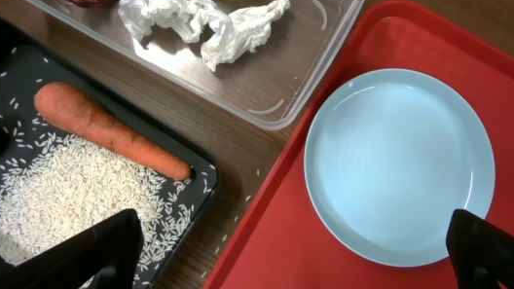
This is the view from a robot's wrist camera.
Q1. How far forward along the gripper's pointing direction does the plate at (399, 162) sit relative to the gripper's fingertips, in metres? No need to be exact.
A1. 0.19 m.

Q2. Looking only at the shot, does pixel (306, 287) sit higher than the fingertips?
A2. No.

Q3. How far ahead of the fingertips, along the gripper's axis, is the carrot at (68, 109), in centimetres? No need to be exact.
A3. 18 cm.

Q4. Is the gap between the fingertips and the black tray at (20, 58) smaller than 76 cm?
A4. Yes.

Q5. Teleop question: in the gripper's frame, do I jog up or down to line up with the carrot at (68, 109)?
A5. Down.

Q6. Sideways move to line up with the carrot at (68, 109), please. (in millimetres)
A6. Left by 201 mm.

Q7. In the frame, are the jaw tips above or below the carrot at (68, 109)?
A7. Below.

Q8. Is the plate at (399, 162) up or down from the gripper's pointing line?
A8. Down.

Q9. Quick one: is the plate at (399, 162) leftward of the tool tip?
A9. No.

